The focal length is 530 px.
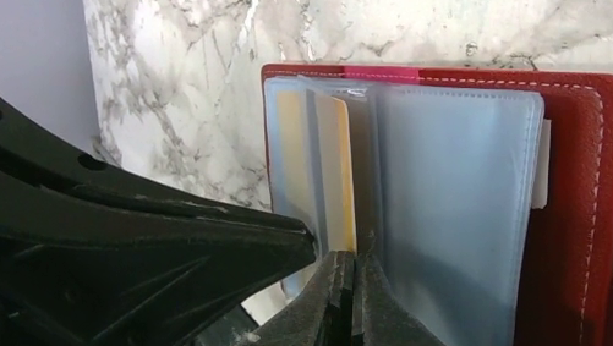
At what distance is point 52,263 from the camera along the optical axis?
0.178 meters

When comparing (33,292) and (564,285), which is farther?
(33,292)

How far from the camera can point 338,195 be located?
0.582ft

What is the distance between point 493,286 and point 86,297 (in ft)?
0.445

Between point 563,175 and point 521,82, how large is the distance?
0.073 ft

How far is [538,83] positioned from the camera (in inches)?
4.26

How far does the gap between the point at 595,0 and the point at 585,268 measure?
5.5cm

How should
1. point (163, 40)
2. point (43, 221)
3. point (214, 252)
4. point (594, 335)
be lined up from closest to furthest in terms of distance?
point (594, 335), point (43, 221), point (214, 252), point (163, 40)

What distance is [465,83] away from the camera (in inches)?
4.96

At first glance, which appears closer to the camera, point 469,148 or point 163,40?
point 469,148

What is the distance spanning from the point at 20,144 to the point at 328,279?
0.115 metres

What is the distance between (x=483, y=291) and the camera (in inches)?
4.94

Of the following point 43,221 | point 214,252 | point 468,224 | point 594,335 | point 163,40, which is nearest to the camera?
point 594,335

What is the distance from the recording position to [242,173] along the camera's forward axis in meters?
0.282

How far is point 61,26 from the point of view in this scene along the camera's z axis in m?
0.661

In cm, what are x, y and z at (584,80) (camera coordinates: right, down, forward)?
(5.4, -1.8, 9.8)

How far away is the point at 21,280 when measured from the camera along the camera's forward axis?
169 millimetres

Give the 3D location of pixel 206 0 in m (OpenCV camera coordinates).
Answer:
(-0.051, -0.090, 0.291)

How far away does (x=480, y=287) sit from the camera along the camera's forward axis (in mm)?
127

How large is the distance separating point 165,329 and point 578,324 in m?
0.146

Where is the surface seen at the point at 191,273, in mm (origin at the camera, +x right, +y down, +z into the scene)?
(-39, 35, 189)

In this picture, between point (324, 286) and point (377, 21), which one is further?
point (377, 21)

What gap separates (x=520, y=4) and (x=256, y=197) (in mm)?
178
